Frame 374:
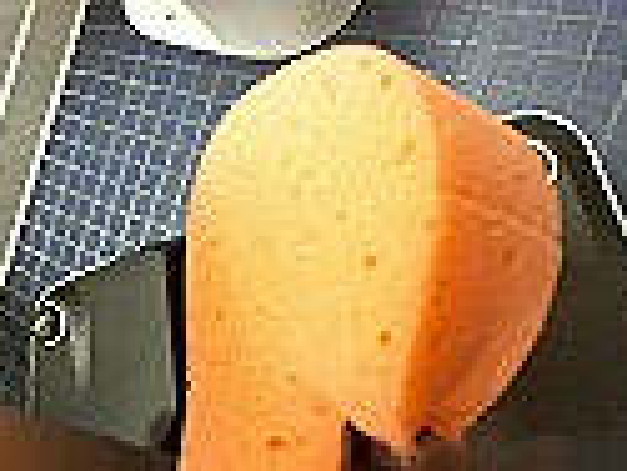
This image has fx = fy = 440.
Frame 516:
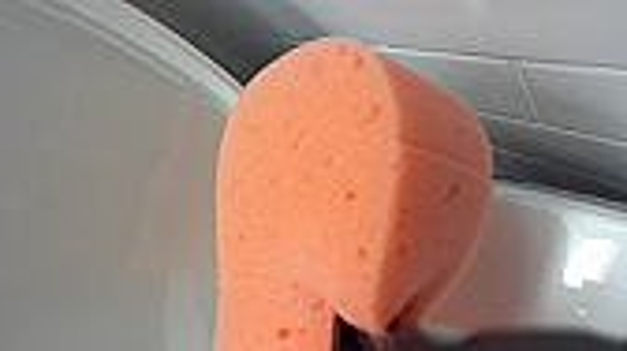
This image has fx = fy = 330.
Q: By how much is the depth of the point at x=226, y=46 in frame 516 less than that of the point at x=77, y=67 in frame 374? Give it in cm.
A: 47.3 centimeters.
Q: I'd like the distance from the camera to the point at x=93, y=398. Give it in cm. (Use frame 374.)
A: Approximately 49.0 centimeters.
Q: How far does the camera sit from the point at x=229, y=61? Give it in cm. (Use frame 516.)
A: Approximately 50.1 centimeters.
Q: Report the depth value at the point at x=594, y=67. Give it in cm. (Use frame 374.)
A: Approximately 57.3 centimeters.
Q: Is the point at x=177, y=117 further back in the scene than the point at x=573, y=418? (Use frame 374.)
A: Yes.
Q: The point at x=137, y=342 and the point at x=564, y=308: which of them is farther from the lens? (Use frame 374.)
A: The point at x=137, y=342.
